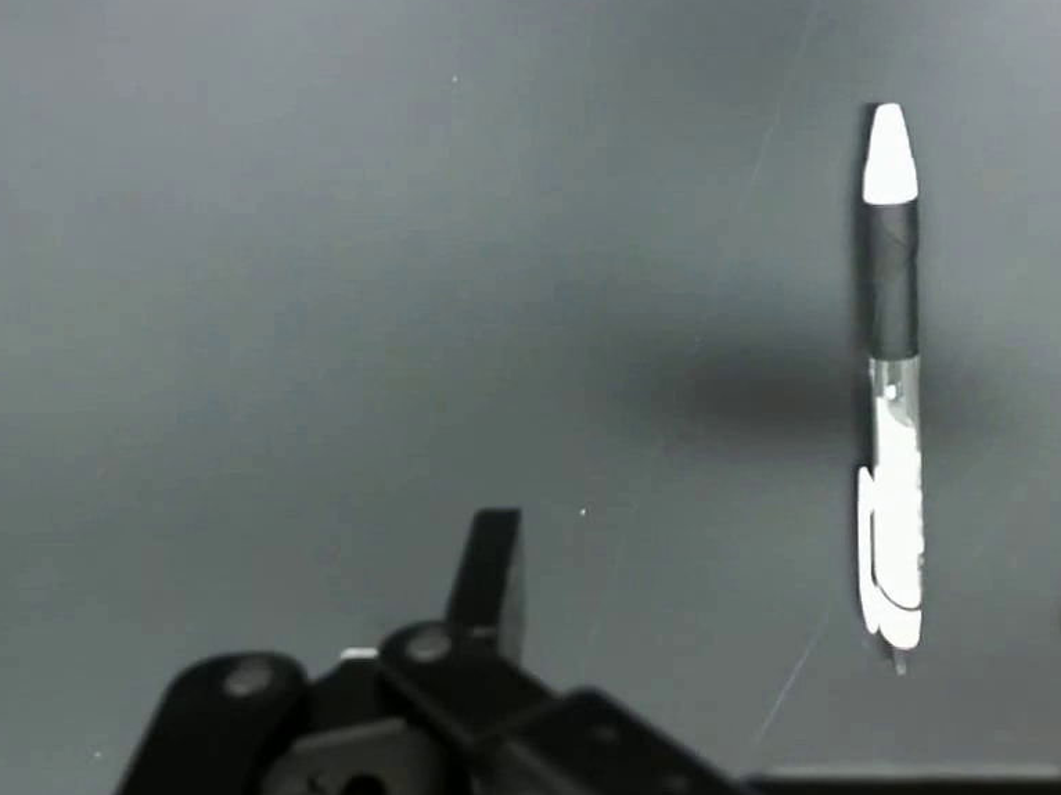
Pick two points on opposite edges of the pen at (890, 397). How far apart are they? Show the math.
Real size ~ 13.3 cm
Opposite edges: (890, 104), (890, 646)
Size in pixels = 646 - 104 = 542 px
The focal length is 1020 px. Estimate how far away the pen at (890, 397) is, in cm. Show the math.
Depth = focal length * real size / size in pixels = 1020 * 13.3 / 542 = 25.0 cm
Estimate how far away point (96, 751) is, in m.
0.304
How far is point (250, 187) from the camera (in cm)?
23.3
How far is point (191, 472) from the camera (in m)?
0.264
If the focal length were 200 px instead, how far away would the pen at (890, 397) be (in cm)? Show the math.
Depth = focal length * real size / size in pixels = 200 * 13.3 / 542 = 4.9 cm
